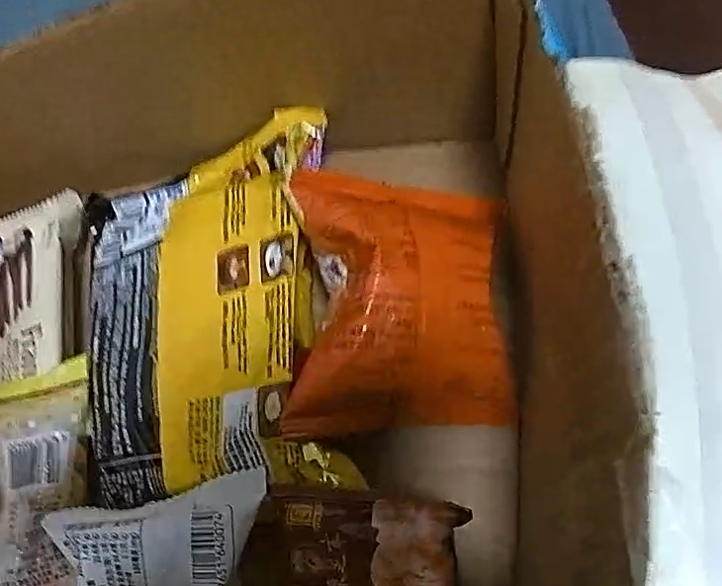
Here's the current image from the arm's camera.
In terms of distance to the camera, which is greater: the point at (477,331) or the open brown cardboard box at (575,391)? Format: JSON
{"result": "point at (477,331)"}

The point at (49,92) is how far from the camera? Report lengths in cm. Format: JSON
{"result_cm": 23.9}

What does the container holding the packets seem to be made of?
It seems to be made of brown cardboard.

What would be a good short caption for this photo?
Assorted packaged snacks in a box

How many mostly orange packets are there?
One orange packet

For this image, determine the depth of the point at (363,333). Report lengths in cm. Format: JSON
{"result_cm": 19.8}

